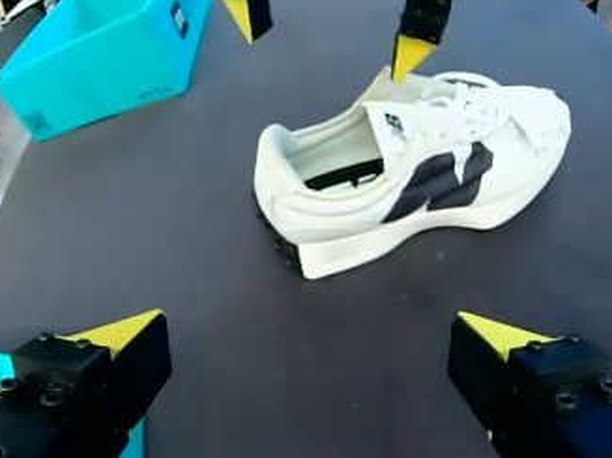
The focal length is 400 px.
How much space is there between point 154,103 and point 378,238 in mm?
395

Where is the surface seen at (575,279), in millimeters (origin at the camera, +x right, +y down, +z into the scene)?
(215, 49, 265)

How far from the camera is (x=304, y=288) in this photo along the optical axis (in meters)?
0.323

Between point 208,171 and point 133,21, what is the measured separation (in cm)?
21.8

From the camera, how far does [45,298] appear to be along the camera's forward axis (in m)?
0.374

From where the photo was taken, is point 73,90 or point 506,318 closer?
point 506,318

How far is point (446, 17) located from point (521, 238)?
214mm

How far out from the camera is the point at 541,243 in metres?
0.290

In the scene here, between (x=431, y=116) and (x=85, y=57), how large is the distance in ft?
1.486

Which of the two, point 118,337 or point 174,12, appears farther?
point 174,12

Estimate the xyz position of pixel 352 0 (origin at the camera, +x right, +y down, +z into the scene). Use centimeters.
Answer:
(7.6, -36.8, 56.3)

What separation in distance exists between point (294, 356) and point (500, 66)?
0.397 metres

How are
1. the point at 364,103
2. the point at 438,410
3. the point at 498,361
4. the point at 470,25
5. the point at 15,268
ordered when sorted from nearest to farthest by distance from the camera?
1. the point at 498,361
2. the point at 438,410
3. the point at 364,103
4. the point at 15,268
5. the point at 470,25

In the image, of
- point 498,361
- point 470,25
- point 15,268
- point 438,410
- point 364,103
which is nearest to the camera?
point 498,361

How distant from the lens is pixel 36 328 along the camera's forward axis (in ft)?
1.164

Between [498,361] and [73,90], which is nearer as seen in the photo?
[498,361]

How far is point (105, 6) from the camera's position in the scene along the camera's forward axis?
0.690 m

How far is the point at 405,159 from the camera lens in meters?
0.248

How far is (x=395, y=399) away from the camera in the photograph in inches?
10.22

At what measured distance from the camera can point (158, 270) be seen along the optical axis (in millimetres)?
363

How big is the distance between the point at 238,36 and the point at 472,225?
474 millimetres

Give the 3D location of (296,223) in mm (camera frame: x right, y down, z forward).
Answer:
(-7, -4, 276)

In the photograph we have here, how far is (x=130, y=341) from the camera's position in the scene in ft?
0.294
